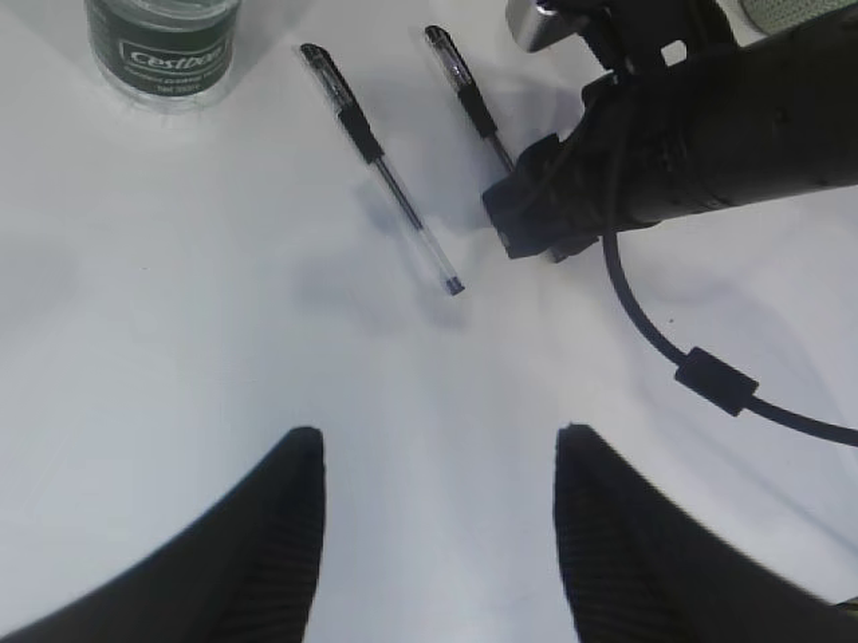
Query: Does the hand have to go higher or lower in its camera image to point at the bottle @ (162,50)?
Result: Up
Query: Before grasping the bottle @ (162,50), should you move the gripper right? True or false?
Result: False
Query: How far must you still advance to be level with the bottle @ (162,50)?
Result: 6.7 inches
